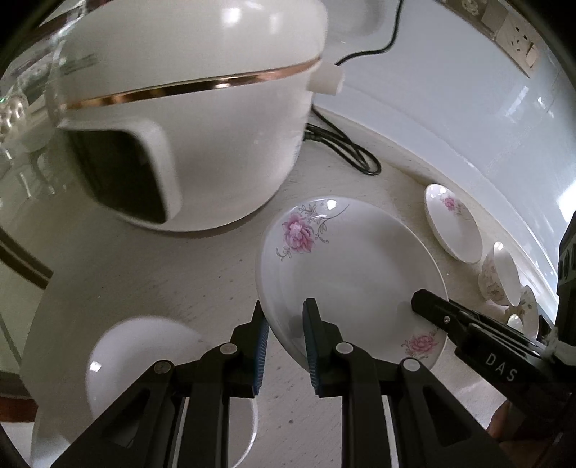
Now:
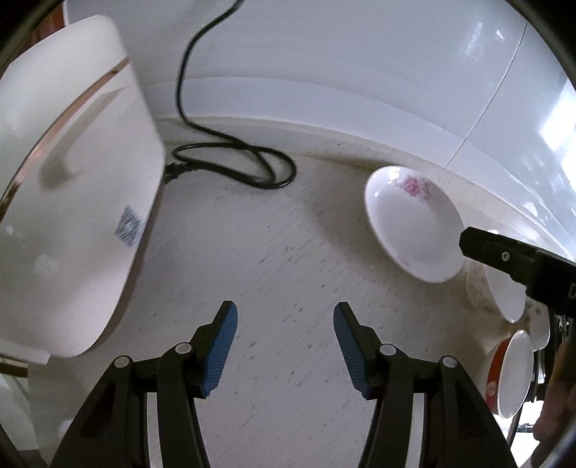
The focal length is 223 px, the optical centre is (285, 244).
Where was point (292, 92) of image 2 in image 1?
[392, 116]
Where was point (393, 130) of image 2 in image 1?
[445, 161]
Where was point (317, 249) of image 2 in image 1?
[394, 220]
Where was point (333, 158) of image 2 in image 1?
[402, 169]
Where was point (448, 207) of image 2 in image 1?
[470, 224]
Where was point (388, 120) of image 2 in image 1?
[444, 153]
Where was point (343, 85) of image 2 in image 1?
[424, 122]
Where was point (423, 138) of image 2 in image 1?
[463, 171]
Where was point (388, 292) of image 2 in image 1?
[433, 261]
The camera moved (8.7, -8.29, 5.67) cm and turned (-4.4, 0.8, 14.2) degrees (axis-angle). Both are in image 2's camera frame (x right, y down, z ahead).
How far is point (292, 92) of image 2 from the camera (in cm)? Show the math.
Match in image 1: (392, 116)
Lens distortion: too large to triangulate
Depth ≈ 17.2 cm
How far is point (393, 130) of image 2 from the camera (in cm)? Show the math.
Match in image 1: (445, 161)
Lens distortion: too large to triangulate
Depth ≈ 19.0 cm
